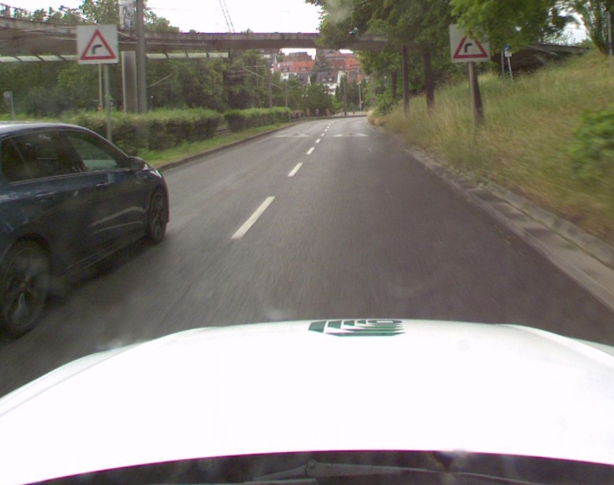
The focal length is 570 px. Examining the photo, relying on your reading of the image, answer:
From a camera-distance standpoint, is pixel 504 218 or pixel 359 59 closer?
pixel 504 218

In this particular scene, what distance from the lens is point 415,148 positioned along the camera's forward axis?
16924 mm

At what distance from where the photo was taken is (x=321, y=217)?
305 inches

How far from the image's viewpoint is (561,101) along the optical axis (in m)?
14.2

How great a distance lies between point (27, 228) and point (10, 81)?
83.7 meters

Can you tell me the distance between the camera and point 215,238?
6.87 metres

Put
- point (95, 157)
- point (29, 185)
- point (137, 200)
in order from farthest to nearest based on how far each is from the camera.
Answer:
point (137, 200) → point (95, 157) → point (29, 185)

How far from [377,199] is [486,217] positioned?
197 centimetres

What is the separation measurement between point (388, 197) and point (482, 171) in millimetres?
2021

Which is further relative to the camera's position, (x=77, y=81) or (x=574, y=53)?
(x=77, y=81)

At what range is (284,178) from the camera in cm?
1191

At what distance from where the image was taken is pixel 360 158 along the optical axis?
15.4m

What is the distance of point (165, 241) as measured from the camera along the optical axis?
6.78m

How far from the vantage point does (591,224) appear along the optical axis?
18.1 ft

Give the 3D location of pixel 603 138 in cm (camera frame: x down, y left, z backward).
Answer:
(-113, -343, -627)

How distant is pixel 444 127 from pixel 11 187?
1230 centimetres

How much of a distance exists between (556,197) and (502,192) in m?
1.87

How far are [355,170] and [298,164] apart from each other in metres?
2.15

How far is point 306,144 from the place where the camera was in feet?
71.8

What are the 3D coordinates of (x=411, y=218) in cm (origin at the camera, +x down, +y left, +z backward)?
(-30, -136, -741)

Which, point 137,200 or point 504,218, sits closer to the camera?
point 137,200

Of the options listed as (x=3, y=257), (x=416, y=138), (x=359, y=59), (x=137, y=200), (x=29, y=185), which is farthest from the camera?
(x=359, y=59)

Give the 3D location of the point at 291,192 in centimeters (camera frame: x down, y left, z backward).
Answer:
(-84, 22, -984)
